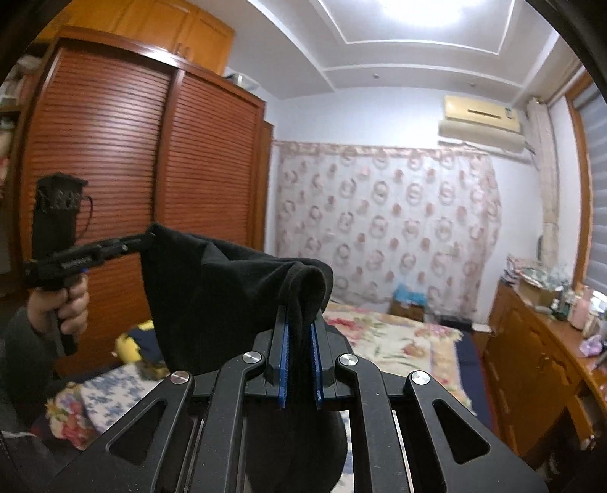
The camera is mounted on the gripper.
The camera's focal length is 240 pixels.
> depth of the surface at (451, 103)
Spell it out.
One hundred forty-seven centimetres.
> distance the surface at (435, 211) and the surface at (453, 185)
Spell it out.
Thirty centimetres.
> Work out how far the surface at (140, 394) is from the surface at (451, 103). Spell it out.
Two hundred fifty-six centimetres.
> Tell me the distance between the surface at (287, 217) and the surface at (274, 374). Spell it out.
Two hundred forty-two centimetres.
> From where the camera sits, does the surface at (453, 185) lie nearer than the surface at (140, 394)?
No.
